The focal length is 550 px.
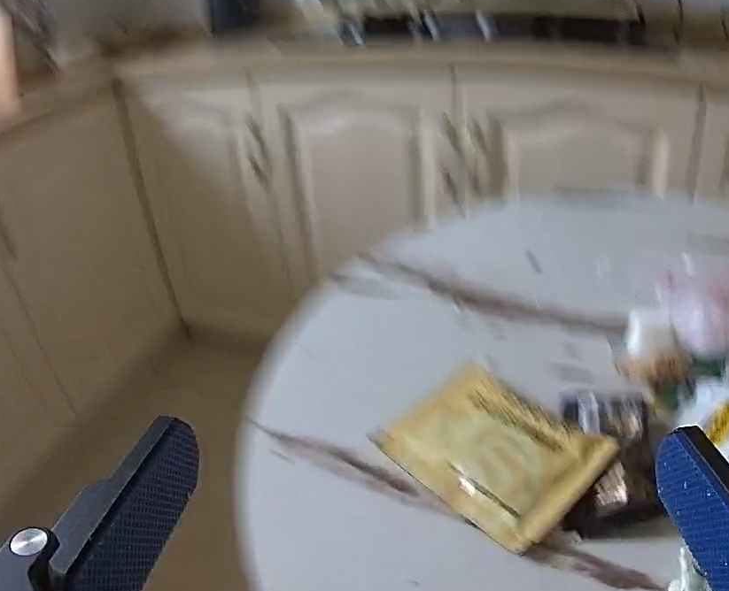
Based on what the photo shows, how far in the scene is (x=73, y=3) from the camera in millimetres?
1505

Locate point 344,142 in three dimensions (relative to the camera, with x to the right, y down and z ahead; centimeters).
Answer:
(-4.1, -28.3, 102.9)

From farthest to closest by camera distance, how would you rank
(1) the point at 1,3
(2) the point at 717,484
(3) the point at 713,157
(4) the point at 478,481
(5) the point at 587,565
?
(1) the point at 1,3 → (3) the point at 713,157 → (4) the point at 478,481 → (5) the point at 587,565 → (2) the point at 717,484

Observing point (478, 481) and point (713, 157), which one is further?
point (713, 157)

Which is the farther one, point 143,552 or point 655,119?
point 655,119

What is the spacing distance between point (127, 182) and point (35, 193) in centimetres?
27.9

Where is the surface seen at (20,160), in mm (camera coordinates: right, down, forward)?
(-702, -259, 967)

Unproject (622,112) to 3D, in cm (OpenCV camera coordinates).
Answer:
(41.0, -29.4, 80.8)

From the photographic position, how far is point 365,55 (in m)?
0.92

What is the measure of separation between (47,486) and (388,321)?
114.0 centimetres

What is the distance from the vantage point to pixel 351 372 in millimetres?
320

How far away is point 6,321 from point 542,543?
1.12 m

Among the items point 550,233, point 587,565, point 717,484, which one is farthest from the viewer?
point 550,233

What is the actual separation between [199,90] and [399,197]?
18.75 inches

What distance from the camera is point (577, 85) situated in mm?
814

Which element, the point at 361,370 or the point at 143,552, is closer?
the point at 143,552

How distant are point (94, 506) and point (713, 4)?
4.993 ft

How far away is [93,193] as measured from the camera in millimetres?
1174

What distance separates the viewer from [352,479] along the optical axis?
253mm

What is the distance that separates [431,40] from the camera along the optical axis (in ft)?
2.95

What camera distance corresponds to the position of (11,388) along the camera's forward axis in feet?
3.31

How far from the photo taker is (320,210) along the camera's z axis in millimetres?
1133

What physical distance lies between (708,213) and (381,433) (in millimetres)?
385
